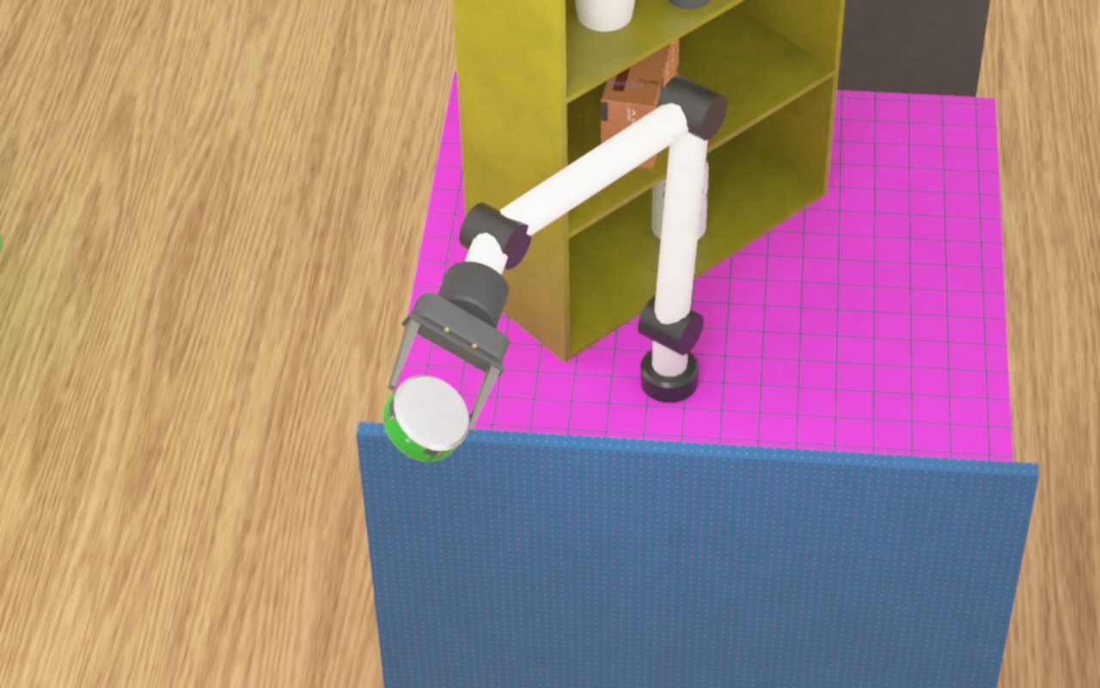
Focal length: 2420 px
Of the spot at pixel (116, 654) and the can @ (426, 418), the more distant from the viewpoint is the spot at pixel (116, 654).
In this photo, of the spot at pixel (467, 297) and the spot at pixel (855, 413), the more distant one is the spot at pixel (855, 413).
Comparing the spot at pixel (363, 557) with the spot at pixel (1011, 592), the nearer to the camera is the spot at pixel (1011, 592).
